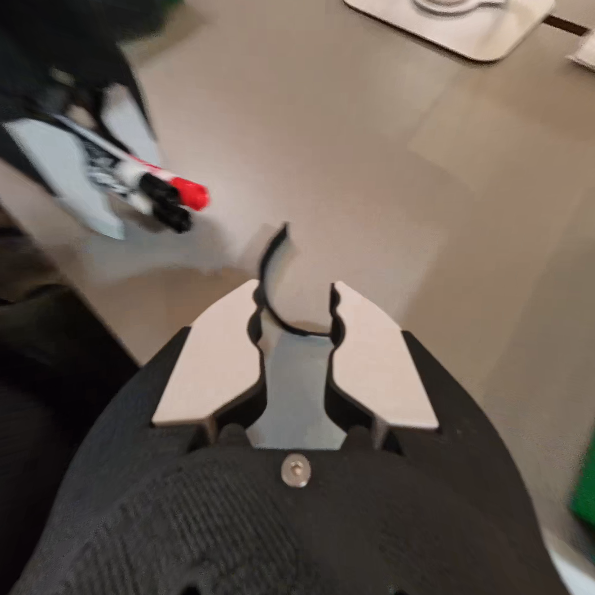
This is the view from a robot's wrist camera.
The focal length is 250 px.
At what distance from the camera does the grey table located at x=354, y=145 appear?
That's 25.6 centimetres.
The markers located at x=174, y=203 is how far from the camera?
It's 15.8 centimetres away.
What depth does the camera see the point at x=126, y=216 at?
24.0 centimetres, roughly.
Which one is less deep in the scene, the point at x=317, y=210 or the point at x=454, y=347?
Going with the point at x=454, y=347.
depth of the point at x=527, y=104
It's 26.2 centimetres away.
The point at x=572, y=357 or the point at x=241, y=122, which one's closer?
The point at x=572, y=357, I think.
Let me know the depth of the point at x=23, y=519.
Looks like 15.3 centimetres.
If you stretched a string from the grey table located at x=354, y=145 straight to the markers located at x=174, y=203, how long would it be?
It's about 19.4 centimetres.
